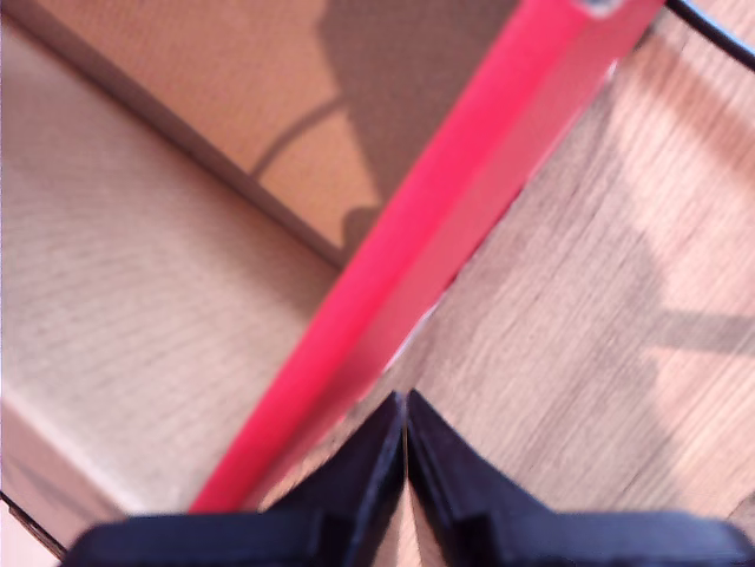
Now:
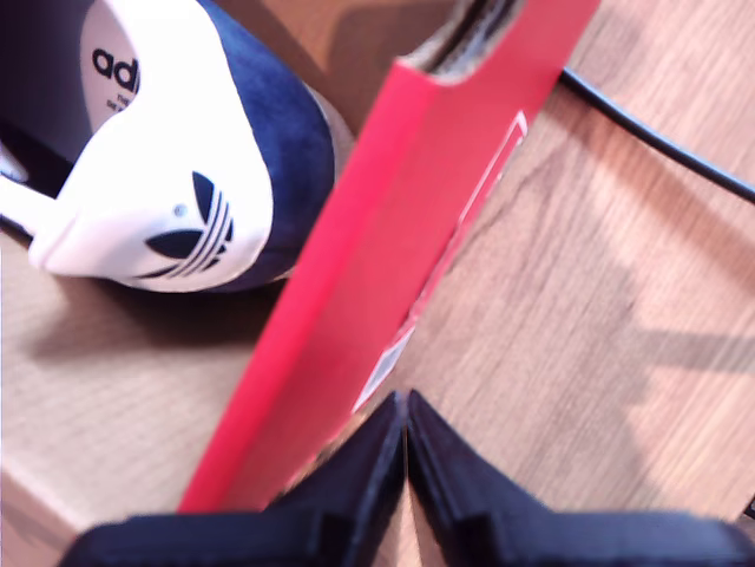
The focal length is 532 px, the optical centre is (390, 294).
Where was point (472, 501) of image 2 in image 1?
on the gripper
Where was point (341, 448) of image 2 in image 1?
on the gripper
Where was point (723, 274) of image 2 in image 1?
out of view
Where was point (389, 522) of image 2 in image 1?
on the gripper
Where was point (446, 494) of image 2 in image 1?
on the gripper
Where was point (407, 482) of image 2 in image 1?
on the gripper
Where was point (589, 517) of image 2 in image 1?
on the gripper
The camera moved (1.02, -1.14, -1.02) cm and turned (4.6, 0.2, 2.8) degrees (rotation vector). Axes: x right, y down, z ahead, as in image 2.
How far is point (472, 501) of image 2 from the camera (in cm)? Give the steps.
In image 1: it moves with the camera, so can't triangulate
Depth by eye ≈ 8.1 cm
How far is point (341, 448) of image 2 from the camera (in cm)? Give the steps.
In image 1: it moves with the camera, so can't triangulate
Depth by eye ≈ 10.1 cm
